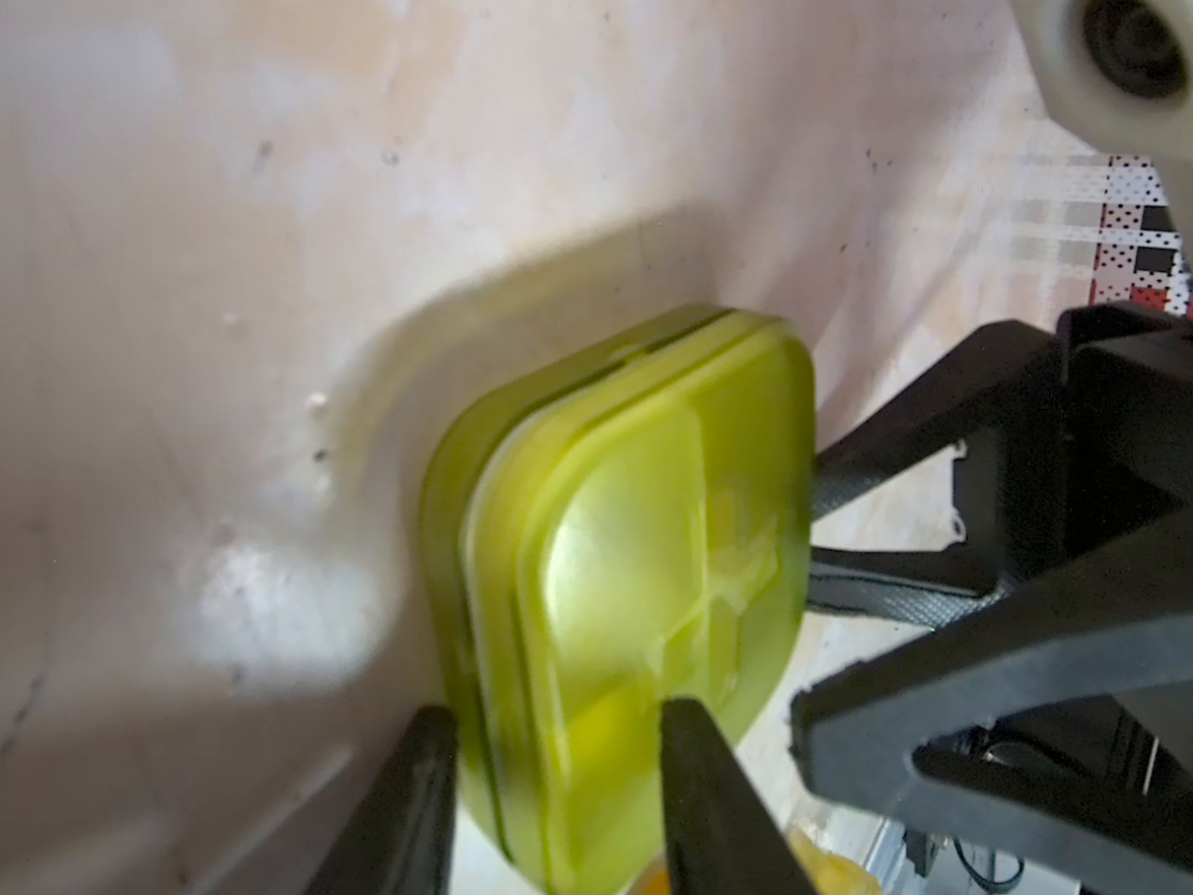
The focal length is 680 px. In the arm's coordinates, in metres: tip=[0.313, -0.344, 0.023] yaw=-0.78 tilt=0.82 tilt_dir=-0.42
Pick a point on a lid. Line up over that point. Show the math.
Lid: at (632, 581)
Spot straight below the gripper: (550, 737)
Gap right in the image ≈ 0.006 m
Gap up in the image ≈ 0.023 m
Image right, in the arm's axes = (cos(yaw), sin(yaw)) = (cos(-0.78), sin(-0.78)) = (0.711, -0.703)
Image up, in the arm's axes = (-sin(yaw), cos(yaw)) = (0.703, 0.711)
Move = gap right * image right + gap up * image up = 0.006 * (0.711, -0.703) + 0.023 * (0.703, 0.711) = (0.020, 0.012) m
New position = tip + move = (0.313, -0.344) + (0.020, 0.012) = (0.333, -0.332) m
Distance to move = sqrt(0.020^2 + 0.012^2) = 0.023 m
Already lined up (within 0.02 m)? 0.023 >= 0.02, so no
